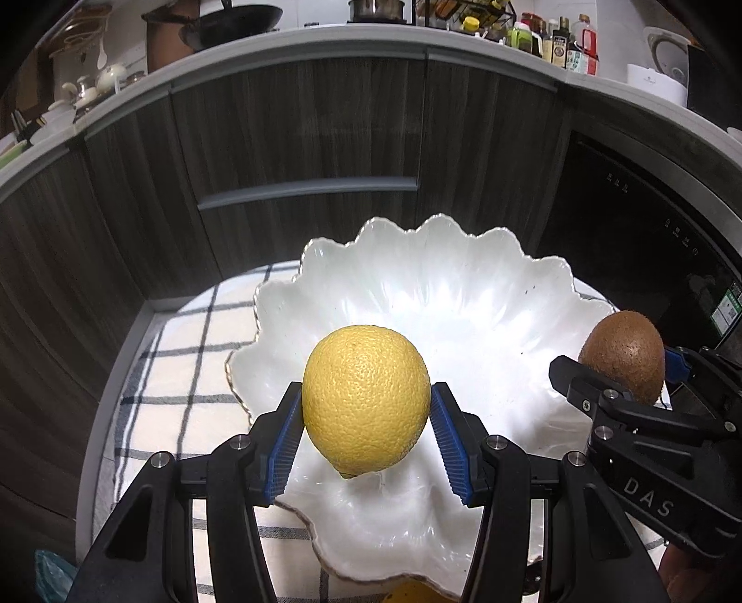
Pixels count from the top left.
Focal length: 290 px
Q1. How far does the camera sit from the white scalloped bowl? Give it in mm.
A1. It's 254 mm away.

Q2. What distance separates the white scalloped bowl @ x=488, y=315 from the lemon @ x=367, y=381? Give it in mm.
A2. Best guess: 197 mm.

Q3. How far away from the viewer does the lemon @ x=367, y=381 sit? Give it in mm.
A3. Close to 96 mm.

